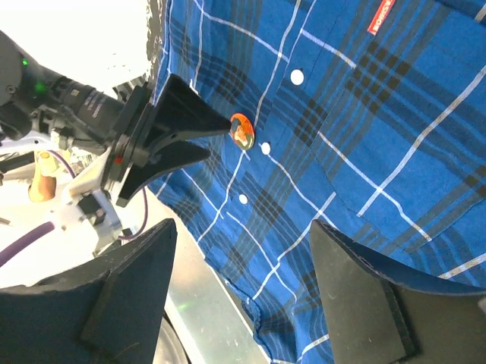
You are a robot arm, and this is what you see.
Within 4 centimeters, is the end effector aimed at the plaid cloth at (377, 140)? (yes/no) no
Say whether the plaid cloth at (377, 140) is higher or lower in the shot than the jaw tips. higher
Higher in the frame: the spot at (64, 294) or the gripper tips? the gripper tips
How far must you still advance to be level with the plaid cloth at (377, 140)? 87 millimeters
